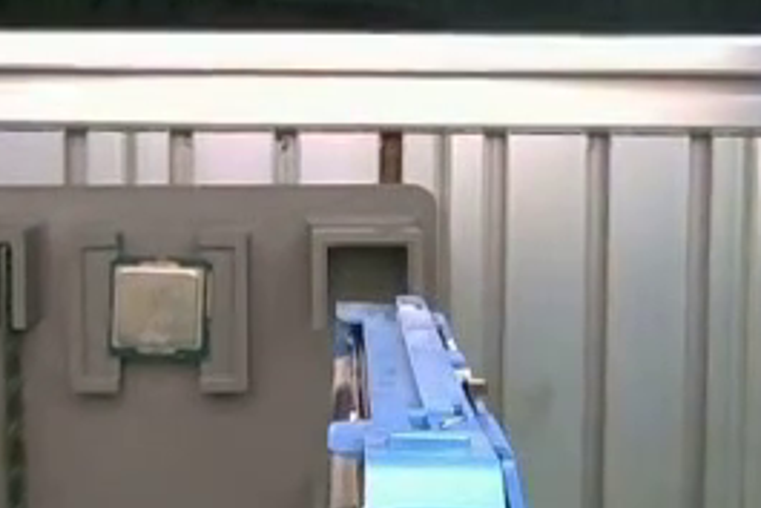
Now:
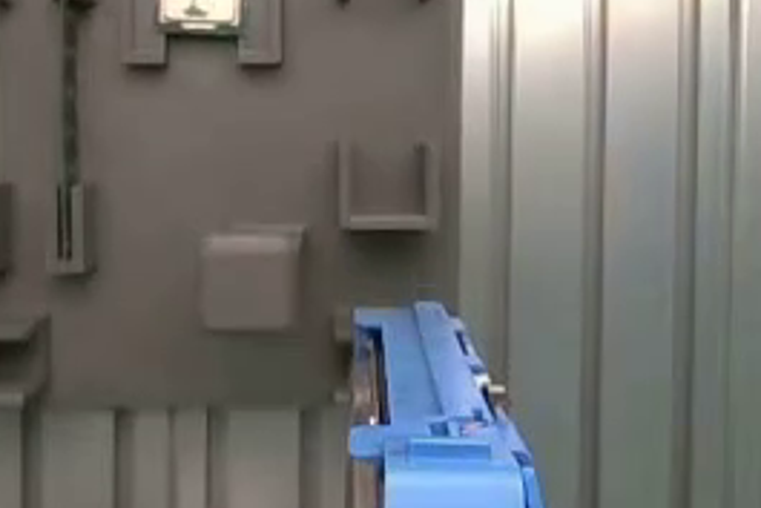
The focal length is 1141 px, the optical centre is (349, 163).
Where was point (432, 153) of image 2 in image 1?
hidden
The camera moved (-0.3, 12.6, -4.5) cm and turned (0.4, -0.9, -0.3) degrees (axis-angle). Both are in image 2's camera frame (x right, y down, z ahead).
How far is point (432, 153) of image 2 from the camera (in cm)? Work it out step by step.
Same point in image 1: hidden, so can't triangulate
Depth by eye ~ 46.4 cm
